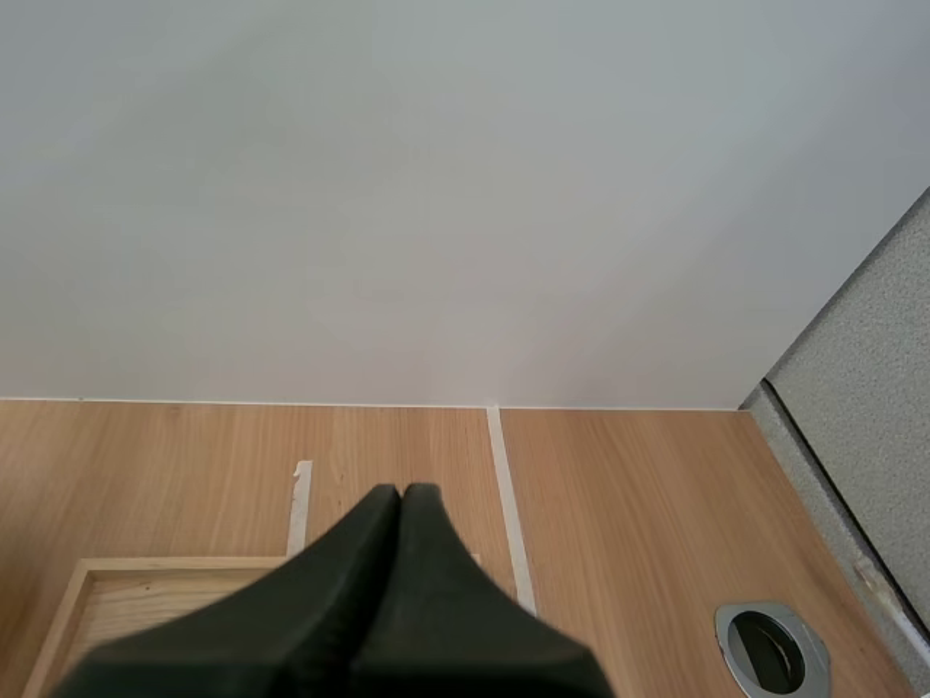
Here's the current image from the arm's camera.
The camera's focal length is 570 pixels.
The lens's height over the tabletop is 398mm.
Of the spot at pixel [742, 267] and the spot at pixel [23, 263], the spot at pixel [742, 267] is higher.
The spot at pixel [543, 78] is 298mm above the tabletop.
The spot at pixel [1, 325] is 87mm above the tabletop.
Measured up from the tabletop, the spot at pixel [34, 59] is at 278mm.
